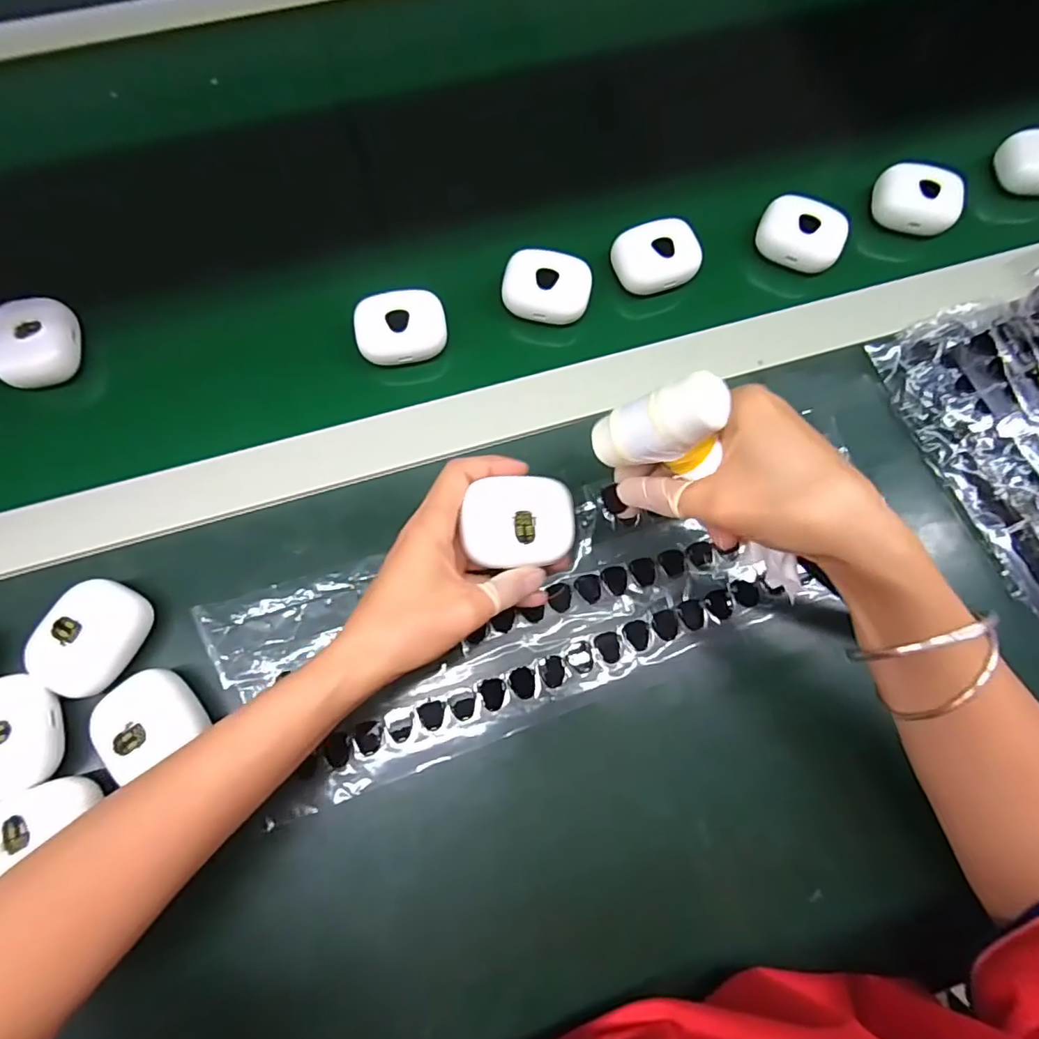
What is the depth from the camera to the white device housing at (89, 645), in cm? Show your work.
Opposite edges: (129, 587), (51, 691)
Actual span across the view ~ 7.1 cm
Span in the image = sqrt((129 - 51)**2 + (691 - 587)**2) = 130 px
Focal length ~ 550 px
Distance = focal length * actual span / span in the image = 550 * 7.1 / 130 = 30.0 cm
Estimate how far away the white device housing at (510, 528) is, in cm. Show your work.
Opposite edges: (458, 522), (575, 523)
Actual span across the view ~ 6.1 cm
Span in the image = sqrt((575 - 458)**2 + (523 - 522)**2) = 117 px
Distance = focal length * actual span / span in the image = 550 * 6.1 / 117 = 28.7 cm
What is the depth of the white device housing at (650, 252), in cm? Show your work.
Opposite edges: (614, 273), (699, 241)
Actual span across the view ~ 6.4 cm
Span in the image = sqrt((699 - 614)**2 + (273 - 241)**2) = 91 px
Distance = focal length * actual span / span in the image = 550 * 6.4 / 91 = 38.7 cm
